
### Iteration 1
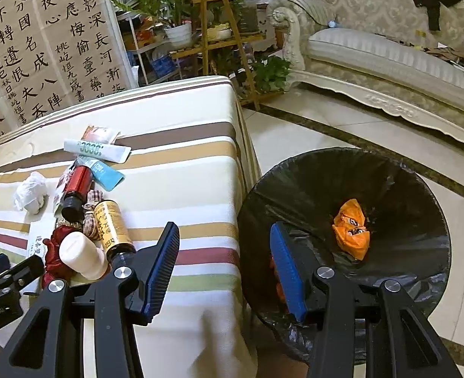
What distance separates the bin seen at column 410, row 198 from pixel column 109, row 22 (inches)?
48.7 inches

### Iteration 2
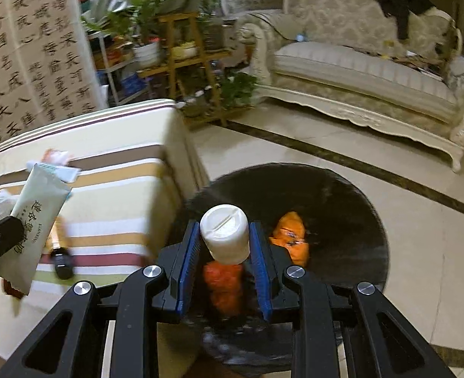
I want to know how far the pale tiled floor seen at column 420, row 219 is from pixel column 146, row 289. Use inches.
47.7 inches

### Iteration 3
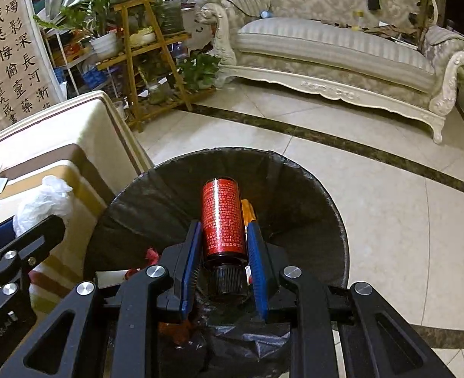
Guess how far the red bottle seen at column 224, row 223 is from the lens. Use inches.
4.6 inches
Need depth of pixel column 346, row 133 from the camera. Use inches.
45.6 inches
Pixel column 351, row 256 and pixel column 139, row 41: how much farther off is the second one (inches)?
9.9 inches
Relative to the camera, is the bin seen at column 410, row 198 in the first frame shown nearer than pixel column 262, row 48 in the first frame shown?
yes
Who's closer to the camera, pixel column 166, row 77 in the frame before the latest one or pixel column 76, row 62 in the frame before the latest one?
pixel column 76, row 62 in the frame before the latest one
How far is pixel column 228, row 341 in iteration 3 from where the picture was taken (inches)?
7.6 inches
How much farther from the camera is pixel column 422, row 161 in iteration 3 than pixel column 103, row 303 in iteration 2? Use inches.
35.4 inches
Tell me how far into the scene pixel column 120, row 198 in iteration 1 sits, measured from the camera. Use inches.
8.0 inches
